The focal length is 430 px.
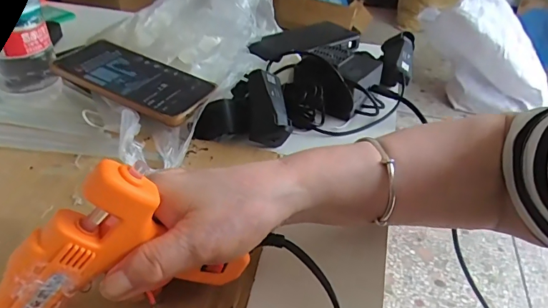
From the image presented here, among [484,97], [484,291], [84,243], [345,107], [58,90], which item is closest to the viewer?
[84,243]

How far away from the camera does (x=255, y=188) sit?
0.24 metres

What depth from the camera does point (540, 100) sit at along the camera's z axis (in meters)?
1.95

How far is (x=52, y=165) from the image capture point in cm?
37.4

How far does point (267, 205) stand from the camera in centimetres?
23.9

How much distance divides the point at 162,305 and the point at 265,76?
0.24 m

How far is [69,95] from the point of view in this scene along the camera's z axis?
498mm

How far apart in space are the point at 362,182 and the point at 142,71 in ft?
0.96

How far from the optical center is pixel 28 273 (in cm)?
20.9

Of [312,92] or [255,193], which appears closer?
[255,193]

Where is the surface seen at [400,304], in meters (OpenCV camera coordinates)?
(0.351, 0.419, 1.181)

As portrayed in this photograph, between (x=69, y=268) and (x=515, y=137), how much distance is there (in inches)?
11.28

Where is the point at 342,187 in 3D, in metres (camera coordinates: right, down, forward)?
(0.043, 0.021, 0.267)

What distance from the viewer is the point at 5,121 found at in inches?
16.76

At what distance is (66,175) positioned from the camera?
1.197ft

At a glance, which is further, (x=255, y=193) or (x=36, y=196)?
(x=36, y=196)

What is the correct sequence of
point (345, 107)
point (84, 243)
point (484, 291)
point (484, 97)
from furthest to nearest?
point (484, 97)
point (484, 291)
point (345, 107)
point (84, 243)

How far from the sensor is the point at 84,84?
438 millimetres

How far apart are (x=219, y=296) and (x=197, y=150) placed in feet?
0.54

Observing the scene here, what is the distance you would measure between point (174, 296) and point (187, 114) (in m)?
0.19

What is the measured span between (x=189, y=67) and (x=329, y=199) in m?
0.33

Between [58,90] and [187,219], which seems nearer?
[187,219]

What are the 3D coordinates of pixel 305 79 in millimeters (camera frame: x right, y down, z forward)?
(32, -75, 433)
